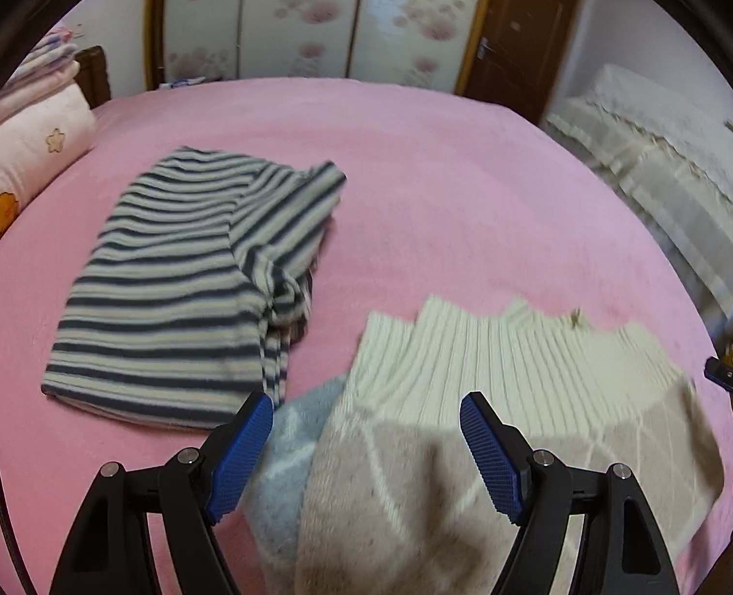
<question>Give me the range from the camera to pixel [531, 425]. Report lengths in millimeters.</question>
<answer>I'd estimate 157 millimeters.</answer>
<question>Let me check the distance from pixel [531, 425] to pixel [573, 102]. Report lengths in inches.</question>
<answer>It comes to 79.7 inches.</answer>
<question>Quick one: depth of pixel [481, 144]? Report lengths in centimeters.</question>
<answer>56.1 centimeters or so.</answer>
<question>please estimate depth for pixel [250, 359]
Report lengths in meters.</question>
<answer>0.138 meters.</answer>
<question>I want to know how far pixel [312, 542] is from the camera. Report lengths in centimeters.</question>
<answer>Roughly 9.7 centimeters.</answer>
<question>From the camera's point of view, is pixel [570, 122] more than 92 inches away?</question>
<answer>no</answer>
